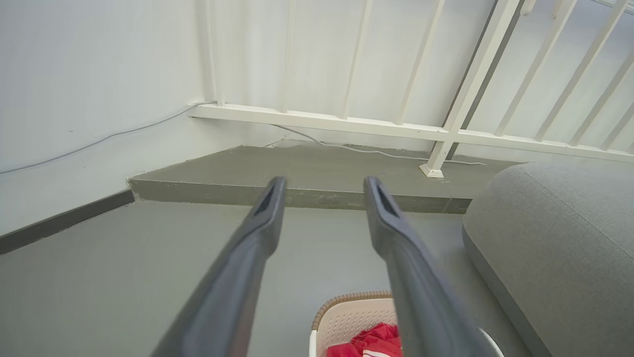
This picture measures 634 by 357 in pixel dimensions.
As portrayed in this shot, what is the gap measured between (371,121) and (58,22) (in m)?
0.780

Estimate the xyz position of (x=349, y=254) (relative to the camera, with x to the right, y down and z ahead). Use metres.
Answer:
(0.094, 0.229, 0.655)

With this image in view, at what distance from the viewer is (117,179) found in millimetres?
640

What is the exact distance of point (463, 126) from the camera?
3.385ft

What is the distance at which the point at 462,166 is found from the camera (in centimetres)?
102.4

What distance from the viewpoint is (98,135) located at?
55.8 cm

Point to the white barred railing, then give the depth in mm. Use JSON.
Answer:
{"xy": [346, 124], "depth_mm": 774}

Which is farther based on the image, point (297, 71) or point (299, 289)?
point (297, 71)

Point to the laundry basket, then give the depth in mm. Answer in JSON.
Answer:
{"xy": [346, 322], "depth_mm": 437}

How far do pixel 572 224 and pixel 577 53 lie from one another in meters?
0.803

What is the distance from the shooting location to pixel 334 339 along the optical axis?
0.426 m

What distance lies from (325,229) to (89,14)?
0.733 meters

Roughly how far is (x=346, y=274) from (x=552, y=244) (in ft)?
1.385

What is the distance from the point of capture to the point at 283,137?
997mm

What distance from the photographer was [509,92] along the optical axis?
0.933 m

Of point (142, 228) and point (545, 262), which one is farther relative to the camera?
point (142, 228)

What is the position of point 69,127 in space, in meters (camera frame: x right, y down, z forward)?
(-0.544, -0.096, 0.505)

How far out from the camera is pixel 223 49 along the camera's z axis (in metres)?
0.692

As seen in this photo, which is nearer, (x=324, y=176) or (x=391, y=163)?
(x=324, y=176)
